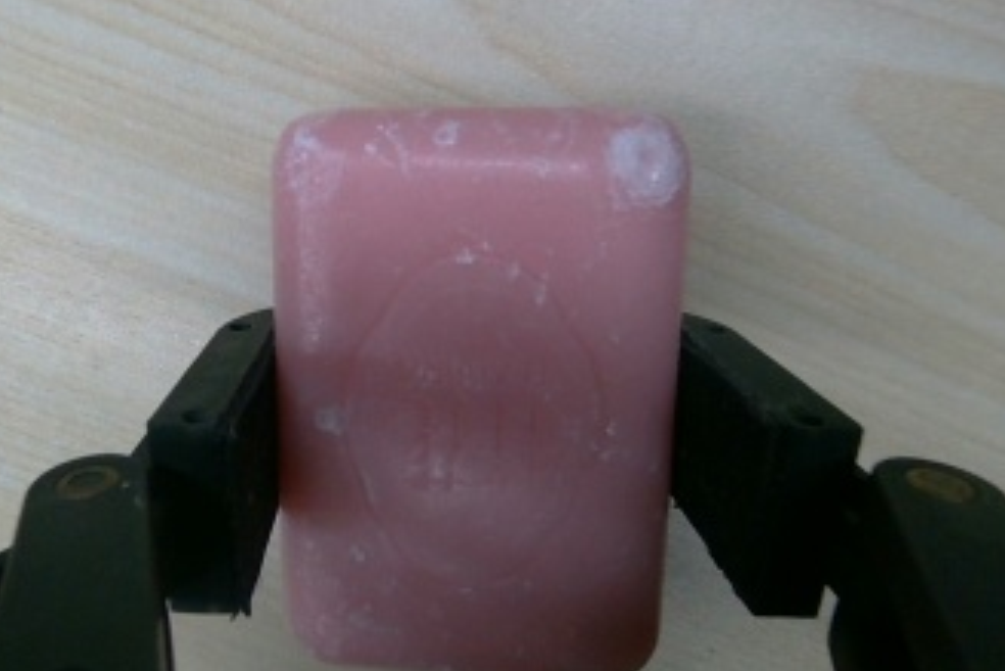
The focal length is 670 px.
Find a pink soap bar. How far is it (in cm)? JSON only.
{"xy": [479, 225], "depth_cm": 7.8}
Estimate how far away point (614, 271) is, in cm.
7.8
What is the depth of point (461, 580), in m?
0.084
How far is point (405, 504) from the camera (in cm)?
8.4
